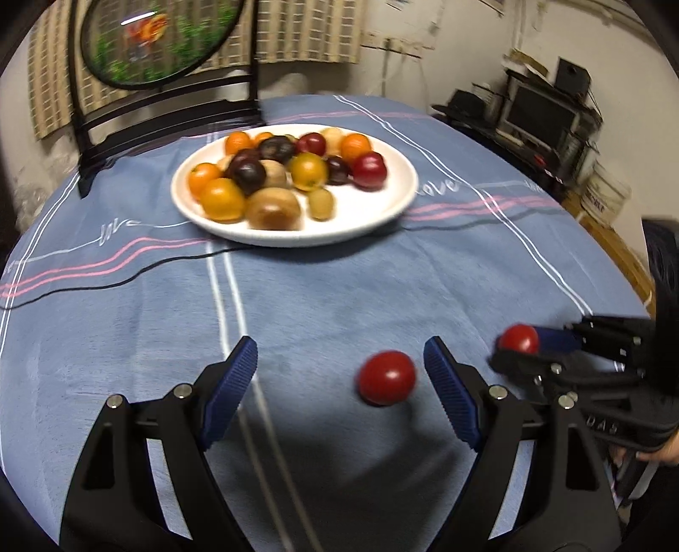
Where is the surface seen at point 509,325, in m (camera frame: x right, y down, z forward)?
(0.134, 0.044, 0.172)

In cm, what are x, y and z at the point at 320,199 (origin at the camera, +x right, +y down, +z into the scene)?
(-1.6, -5.9, 21.4)

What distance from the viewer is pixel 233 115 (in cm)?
38.5

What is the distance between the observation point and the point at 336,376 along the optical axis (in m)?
0.142

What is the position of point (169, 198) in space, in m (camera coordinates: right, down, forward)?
(-0.191, -0.079, 0.240)

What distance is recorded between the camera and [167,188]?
0.250 metres

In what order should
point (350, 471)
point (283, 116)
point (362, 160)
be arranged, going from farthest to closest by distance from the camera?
point (283, 116) > point (362, 160) > point (350, 471)

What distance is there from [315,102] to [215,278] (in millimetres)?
504

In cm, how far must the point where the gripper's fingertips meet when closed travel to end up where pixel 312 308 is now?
4.4

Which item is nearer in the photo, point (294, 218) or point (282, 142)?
point (294, 218)

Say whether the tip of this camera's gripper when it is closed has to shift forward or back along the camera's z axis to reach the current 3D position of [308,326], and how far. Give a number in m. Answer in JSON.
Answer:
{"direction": "forward", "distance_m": 0.031}

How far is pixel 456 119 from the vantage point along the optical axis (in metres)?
1.011

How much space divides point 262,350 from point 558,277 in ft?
0.986

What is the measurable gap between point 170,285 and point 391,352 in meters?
0.158

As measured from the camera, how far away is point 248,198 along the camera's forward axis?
20.2 centimetres

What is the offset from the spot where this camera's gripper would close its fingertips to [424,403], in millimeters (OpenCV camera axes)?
(50, 43, 2)

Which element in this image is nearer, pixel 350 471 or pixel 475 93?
pixel 350 471

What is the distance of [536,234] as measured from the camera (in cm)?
25.6

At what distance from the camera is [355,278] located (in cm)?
19.0

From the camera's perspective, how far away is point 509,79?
0.943m

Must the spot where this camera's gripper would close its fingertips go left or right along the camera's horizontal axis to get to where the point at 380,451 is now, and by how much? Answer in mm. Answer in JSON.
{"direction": "right", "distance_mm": 22}

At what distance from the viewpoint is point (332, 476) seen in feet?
0.334

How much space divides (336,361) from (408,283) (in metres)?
0.083

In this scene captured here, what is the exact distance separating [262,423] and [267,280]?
9.7cm

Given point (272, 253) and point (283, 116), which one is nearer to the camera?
point (272, 253)

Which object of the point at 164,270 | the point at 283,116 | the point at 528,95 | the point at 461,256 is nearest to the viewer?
the point at 164,270
